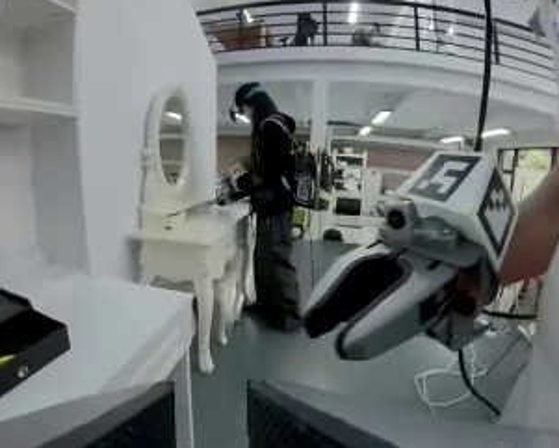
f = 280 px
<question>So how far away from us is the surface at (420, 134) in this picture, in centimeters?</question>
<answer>It's about 504.0 cm away.</answer>
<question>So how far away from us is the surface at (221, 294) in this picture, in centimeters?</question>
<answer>It's about 157.5 cm away.</answer>
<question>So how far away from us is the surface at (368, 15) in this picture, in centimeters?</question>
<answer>It's about 388.9 cm away.</answer>
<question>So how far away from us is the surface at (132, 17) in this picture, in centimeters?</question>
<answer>It's about 111.8 cm away.</answer>
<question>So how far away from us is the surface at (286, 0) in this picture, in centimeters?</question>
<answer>It's about 383.2 cm away.</answer>
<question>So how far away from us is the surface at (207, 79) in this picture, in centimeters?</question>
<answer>It's about 220.2 cm away.</answer>
